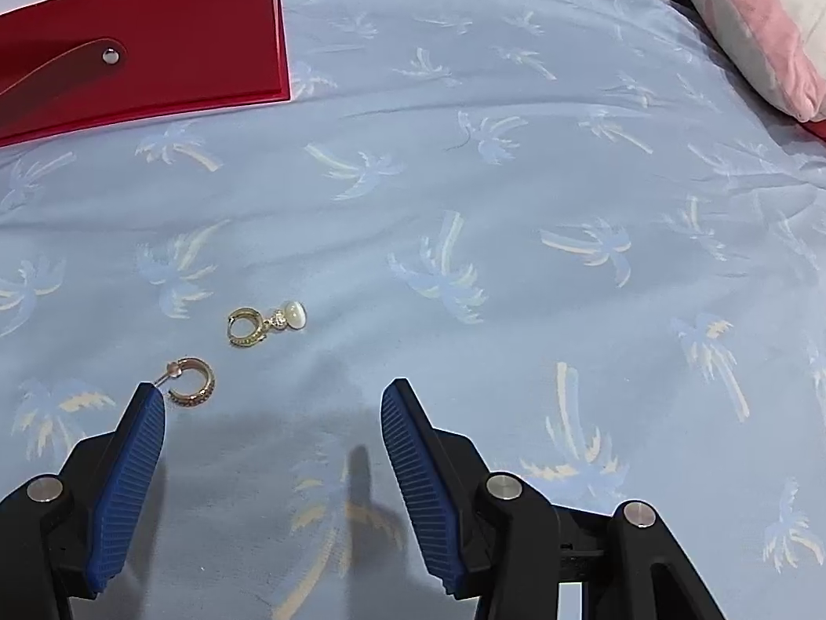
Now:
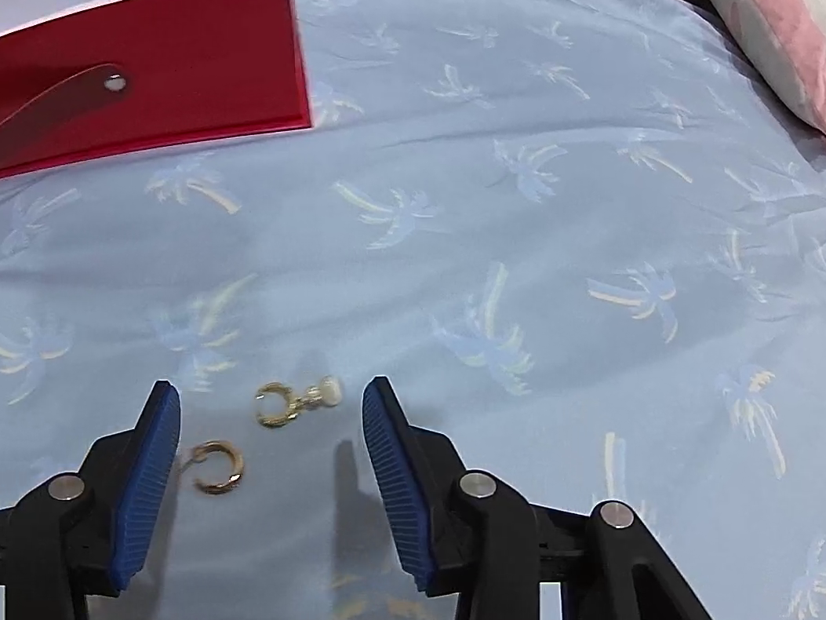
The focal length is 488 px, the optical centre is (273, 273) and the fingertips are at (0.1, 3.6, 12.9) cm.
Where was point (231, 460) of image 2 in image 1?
[203, 376]
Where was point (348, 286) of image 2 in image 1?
[315, 229]
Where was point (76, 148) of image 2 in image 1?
[71, 119]
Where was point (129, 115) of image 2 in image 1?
[122, 87]
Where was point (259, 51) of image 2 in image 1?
[241, 29]
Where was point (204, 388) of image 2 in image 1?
[181, 315]
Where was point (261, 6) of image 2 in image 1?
out of view
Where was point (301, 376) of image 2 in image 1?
[269, 302]
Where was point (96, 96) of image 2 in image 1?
[92, 68]
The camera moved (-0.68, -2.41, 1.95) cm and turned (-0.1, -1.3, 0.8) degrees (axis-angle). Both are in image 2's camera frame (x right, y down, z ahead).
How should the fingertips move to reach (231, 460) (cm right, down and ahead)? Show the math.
Match in image 1: (203, 376)
Lens distortion: too large to triangulate
Estimated depth ≈ 14.8 cm
Right of the camera ≈ -1.3 cm
Down from the camera ≈ 6.0 cm
Offset = (right, down, depth) - fingertips = (-1.3, 6.0, 14.8) - (0.1, 3.6, 12.9) = (-1.4, 2.4, 1.9) cm
Between the fingers? no
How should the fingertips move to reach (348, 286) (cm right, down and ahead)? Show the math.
Match in image 1: (315, 229)
Lens distortion: small
With the camera's turn undone = (315, 229) rotated by (0.1, 1.3, -0.8) degrees = (326, 227)
Parallax in y = 227 - 286 = -59 px
Pixels from centre = 227 - 273 = -46 px
Depth = (focal length × move down - pixels from centre × move ahead) / parallax = (488 × (-2.41) - (-46) × 1.95) / (-59) = (-1176.08 - (-89.7)) / (-59) = -1086.38 / (-59) = 18.4 cm
Right of the camera = (x - centre x) × depth / focal length = (348 - 273) × 18.4 / 488 = 2.8 cm
Down from the camera = (y - centre y) × depth / focal length = (286 - 273) × 18.4 / 488 = 0.5 cm
Offset = (right, down, depth) - fingertips = (2.8, 0.5, 18.4) - (0.1, 3.6, 12.9) = (2.7, -3.1, 5.5) cm
Between the fingers? no
